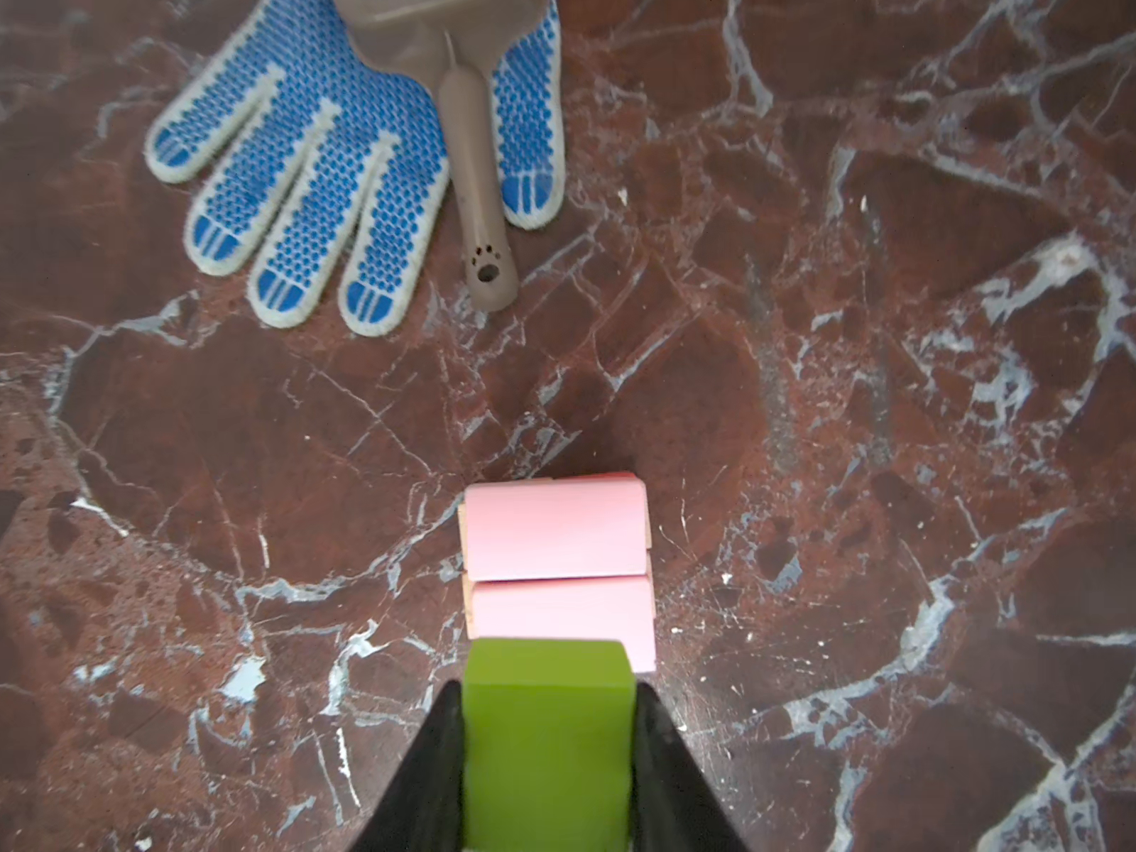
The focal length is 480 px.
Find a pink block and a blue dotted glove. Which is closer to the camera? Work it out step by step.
Pink block: at (603, 608), depth ~ 15.9 cm
Blue dotted glove: at (334, 126), depth ~ 20.2 cm
Depths: 15.9 < 20.2
Answer: pink block
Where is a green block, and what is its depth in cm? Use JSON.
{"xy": [547, 690], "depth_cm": 8.1}
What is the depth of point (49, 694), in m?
0.207
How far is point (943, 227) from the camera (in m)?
0.205
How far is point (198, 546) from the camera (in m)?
0.207
